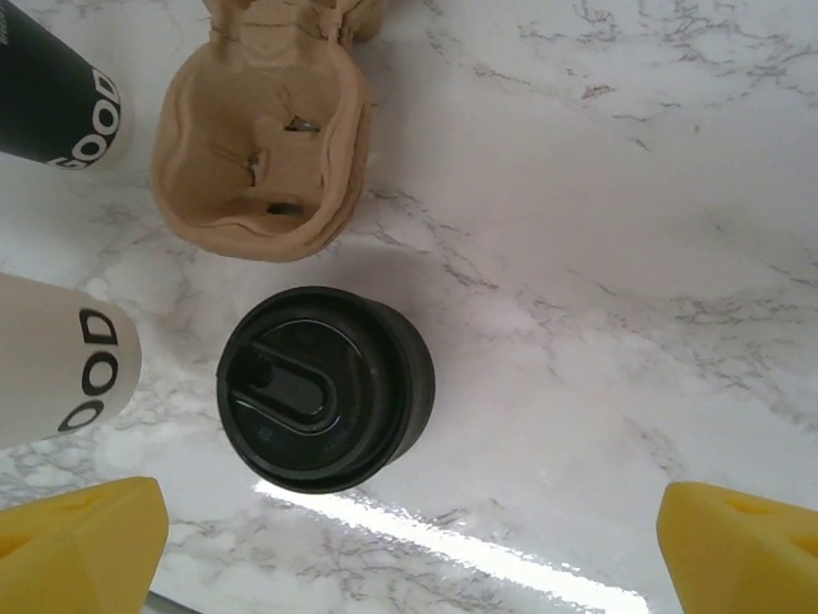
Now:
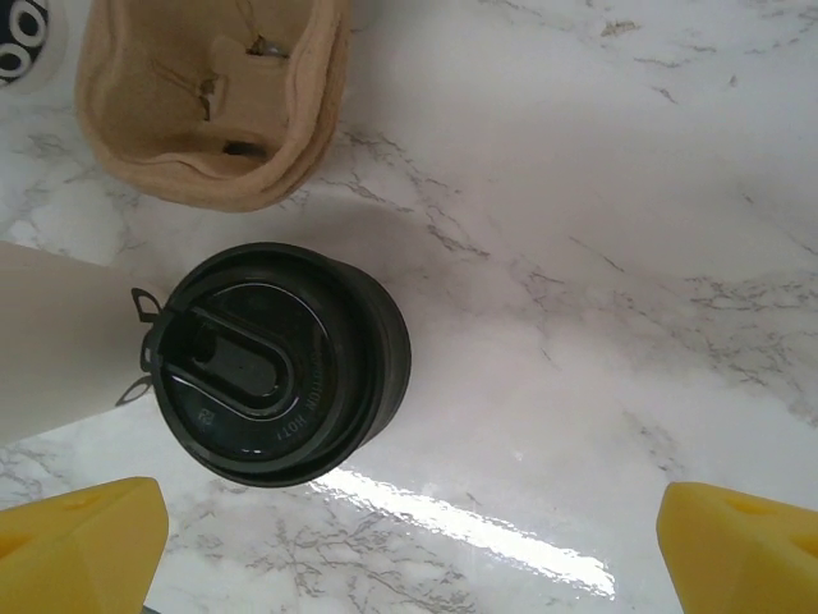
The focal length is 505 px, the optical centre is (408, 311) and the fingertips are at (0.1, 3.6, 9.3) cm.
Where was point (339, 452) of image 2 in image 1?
[377, 460]
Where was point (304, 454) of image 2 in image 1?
[347, 462]
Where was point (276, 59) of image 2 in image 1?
[310, 133]
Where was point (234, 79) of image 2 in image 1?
[274, 151]
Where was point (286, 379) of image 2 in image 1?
[331, 398]
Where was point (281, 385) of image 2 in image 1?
[327, 404]
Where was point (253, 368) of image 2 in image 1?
[303, 391]
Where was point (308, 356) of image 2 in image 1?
[348, 378]
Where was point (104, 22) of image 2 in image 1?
[172, 115]
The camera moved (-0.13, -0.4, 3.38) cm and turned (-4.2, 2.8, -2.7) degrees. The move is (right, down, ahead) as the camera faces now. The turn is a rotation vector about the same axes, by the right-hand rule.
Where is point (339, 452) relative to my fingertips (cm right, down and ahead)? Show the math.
Match in image 1: (377, 460)
Lens distortion: small
With the camera's turn undone = (377, 460) rotated by (4.2, -2.8, 2.7) degrees = (347, 419)
Disparity in y = 419 − 452 = -33 px
Pixels from centre = 419 − 311 = 108 px
Depth = (focal length × move down − pixels from centre × move ahead) / disparity = (505 × (-0.4) − 108 × 3.38) / (-33) = (-202 − 365.04) / (-33) = -567.04 / (-33) = 17.2 cm
Right of the camera = (x − centre x) × depth / focal length = (339 − 408) × 17.2 / 505 = -2.4 cm
Down from the camera = (y − centre y) × depth / focal length = (452 − 311) × 17.2 / 505 = 4.8 cm
Offset = (right, down, depth) − fingertips = (-2.4, 4.8, 17.2) − (0.1, 3.6, 9.3) = (-2.5, 1.2, 7.9) cm
Between the fingers? no
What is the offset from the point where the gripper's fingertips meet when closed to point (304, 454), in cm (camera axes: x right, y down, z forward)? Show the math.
Match in image 1: (347, 462)
Lens distortion: small
With the camera's turn undone = (347, 462) rotated by (4.2, -2.8, 2.7) degrees = (317, 420)
Disparity in y = 420 − 454 = -34 px
Pixels from centre = 420 − 311 = 109 px
Depth = (focal length × move down − pixels from centre × move ahead) / disparity = (505 × (-0.4) − 109 × 3.38) / (-34) = (-202 − 368.42) / (-34) = -570.42 / (-34) = 16.8 cm
Right of the camera = (x − centre x) × depth / focal length = (304 − 408) × 16.8 / 505 = -3.5 cm
Down from the camera = (y − centre y) × depth / focal length = (454 − 311) × 16.8 / 505 = 4.8 cm
Offset = (right, down, depth) − fingertips = (-3.5, 4.8, 16.8) − (0.1, 3.6, 9.3) = (-3.6, 1.2, 7.5) cm
Between the fingers? no
